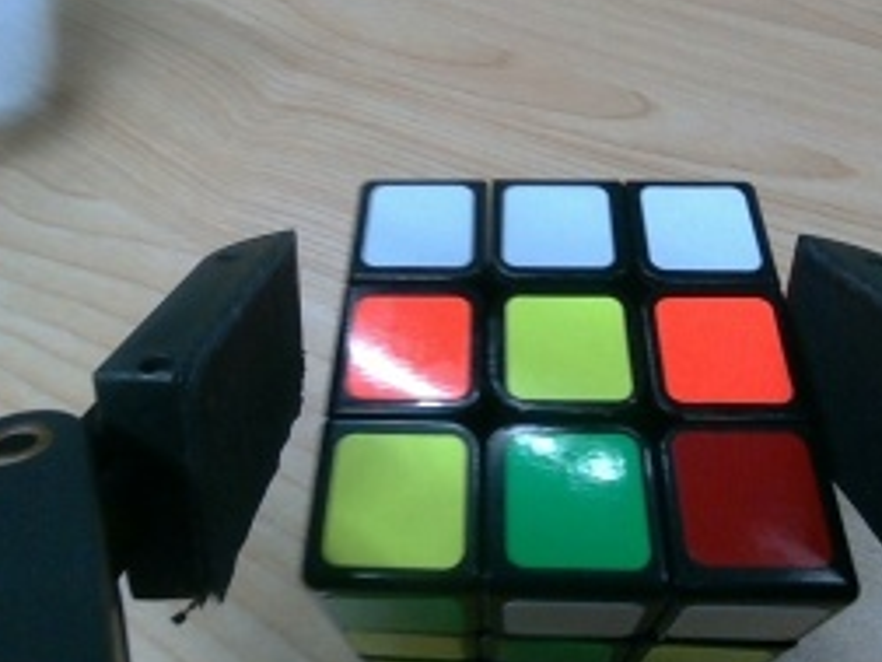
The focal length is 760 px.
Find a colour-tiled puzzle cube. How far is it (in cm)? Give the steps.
Pixel: (575, 506)
Edges: (327, 427), (813, 427)
Span in the image = 813 - 327 = 486 px
True span ≈ 4.8 cm
Distance from the camera = focal length * true span / span in the image = 760 * 4.8 / 486 = 7.5 cm
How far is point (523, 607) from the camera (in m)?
0.070
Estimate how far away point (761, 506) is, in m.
0.069
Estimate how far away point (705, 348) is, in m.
0.078
